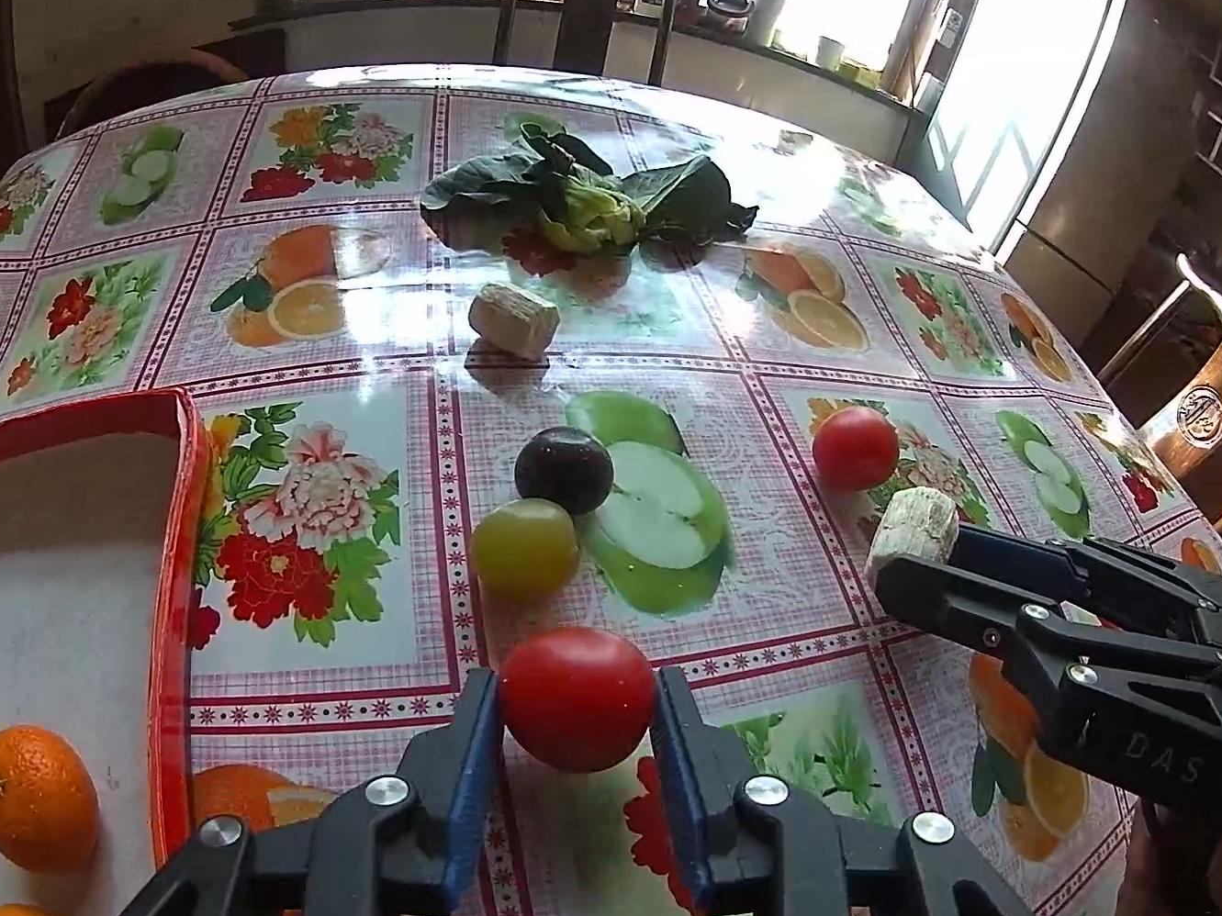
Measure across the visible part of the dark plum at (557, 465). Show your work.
Real size ≈ 2.8 cm
Edge pixels: (520, 450), (612, 488)
Apparent size = sqrt((612 - 520)^2 + (488 - 450)^2) = 100 px
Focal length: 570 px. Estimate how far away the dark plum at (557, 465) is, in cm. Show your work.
Distance from the camera = focal length * real size / apparent size = 570 * 2.8 / 100 = 16.0 cm
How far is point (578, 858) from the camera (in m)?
0.116
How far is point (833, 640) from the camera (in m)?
0.159
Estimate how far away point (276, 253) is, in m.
0.215
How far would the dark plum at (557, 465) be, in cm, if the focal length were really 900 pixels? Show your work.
Distance from the camera = focal length * real size / apparent size = 900 * 2.8 / 100 = 25.2 cm
